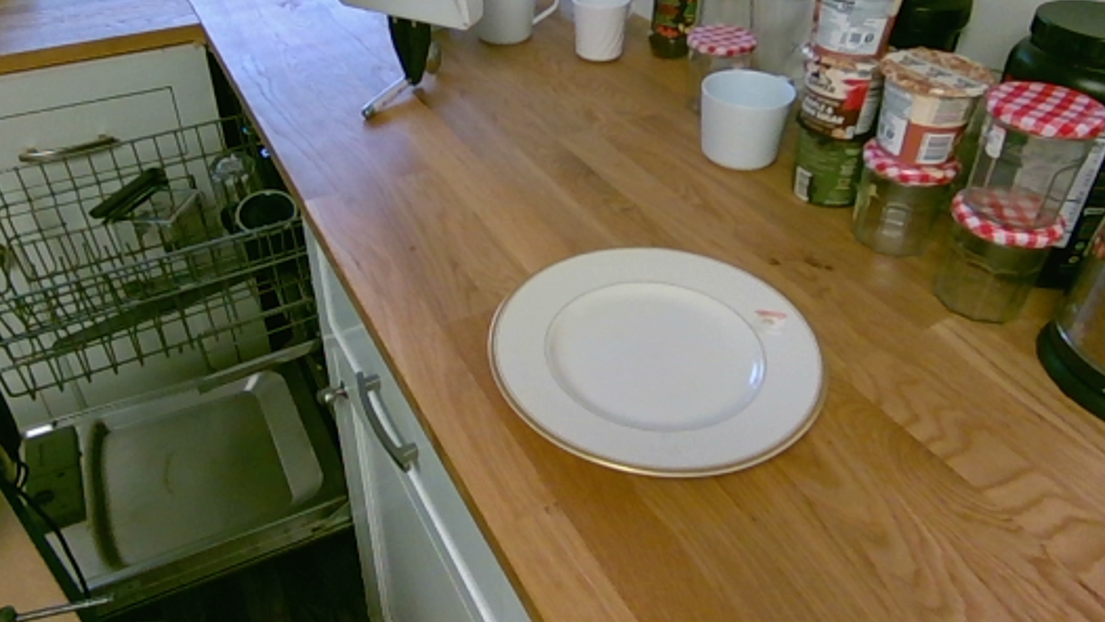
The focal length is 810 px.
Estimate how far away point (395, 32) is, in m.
1.037
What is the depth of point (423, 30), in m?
1.013
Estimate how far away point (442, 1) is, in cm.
96.4
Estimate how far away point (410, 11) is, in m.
0.996
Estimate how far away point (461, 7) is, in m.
0.951
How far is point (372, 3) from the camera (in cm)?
101.9
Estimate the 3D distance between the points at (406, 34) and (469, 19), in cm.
11.2
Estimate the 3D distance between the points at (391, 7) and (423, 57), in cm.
7.5
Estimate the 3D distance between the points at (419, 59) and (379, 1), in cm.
8.8
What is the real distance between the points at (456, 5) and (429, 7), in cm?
4.2
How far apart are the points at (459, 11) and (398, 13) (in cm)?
9.5
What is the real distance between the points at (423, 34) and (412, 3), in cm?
4.4
